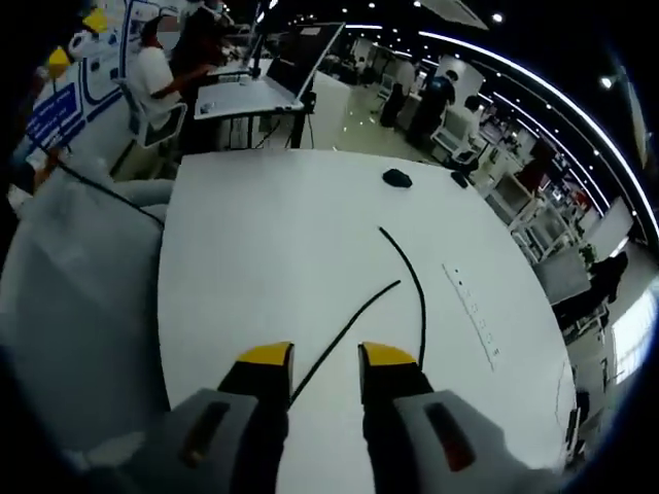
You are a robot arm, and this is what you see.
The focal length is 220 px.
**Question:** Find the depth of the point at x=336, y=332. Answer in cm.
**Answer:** 31 cm

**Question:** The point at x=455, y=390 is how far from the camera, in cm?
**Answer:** 28 cm

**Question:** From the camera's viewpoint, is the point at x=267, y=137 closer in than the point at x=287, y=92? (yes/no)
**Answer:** No

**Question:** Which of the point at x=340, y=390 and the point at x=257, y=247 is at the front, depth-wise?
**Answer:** The point at x=340, y=390

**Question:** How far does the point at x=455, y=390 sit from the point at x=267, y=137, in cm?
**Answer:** 219 cm

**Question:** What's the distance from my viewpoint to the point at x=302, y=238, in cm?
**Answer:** 40 cm

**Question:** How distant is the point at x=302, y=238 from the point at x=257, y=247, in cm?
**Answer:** 8 cm

